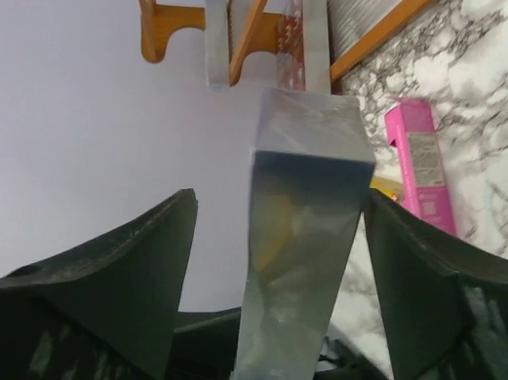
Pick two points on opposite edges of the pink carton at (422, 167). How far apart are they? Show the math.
Real span ≈ 4.1 cm
Edges: (402, 172), (442, 164)
Apparent span = √((442 − 402)² + (172 − 164)²) = 41 px
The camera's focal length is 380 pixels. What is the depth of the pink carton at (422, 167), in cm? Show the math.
Distance from the camera = focal length × real span / apparent span = 380 × 4.1 / 41 = 38.0 cm
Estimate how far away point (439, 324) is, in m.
0.072
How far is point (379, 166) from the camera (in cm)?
49.1
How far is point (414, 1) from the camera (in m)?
0.369
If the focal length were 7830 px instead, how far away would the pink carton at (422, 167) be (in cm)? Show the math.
Distance from the camera = focal length × real span / apparent span = 7830 × 4.1 / 41 = 783.0 cm
